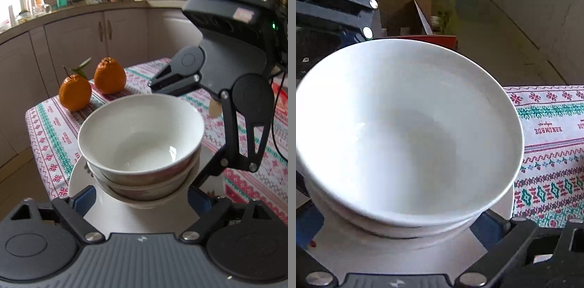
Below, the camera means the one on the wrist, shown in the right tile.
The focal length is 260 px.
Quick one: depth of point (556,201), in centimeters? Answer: That's 23.0 cm.
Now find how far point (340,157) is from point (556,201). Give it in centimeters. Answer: That's roughly 20.0 cm.
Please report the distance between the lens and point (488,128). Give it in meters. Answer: The camera is 0.131 m from point (488,128).
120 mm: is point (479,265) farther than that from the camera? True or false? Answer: false
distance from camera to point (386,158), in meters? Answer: I'd estimate 0.139 m.
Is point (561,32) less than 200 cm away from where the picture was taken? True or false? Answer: true
